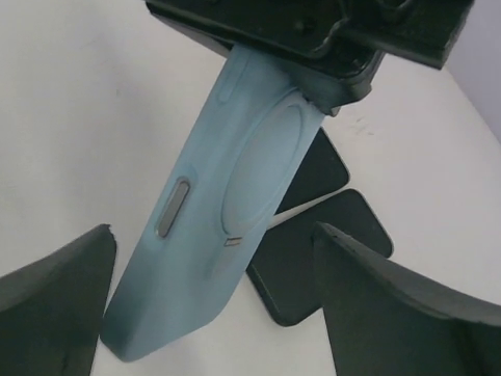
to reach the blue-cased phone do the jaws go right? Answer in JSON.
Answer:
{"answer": true}
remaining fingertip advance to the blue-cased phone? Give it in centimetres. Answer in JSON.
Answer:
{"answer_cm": 0.6}
